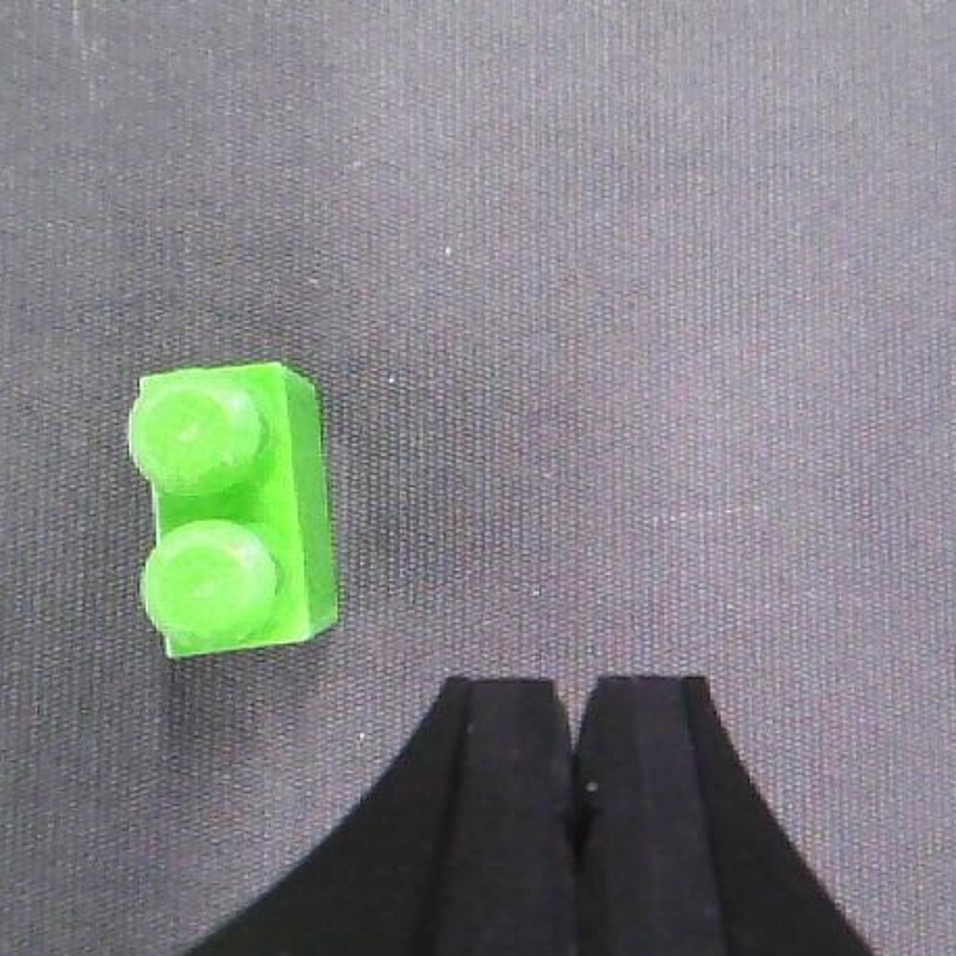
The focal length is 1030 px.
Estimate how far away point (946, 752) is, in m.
0.255
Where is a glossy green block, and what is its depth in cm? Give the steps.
Location: (221, 438)
Endpoints: (218, 370), (244, 646)
Apparent size = √((244 - 218)² + (646 - 370)²) = 277 px
True size ≈ 5.7 cm
Distance from the camera = focal length · true size / apparent size = 1030 · 5.7 / 277 = 21.2 cm
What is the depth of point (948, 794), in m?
0.255
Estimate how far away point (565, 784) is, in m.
0.091
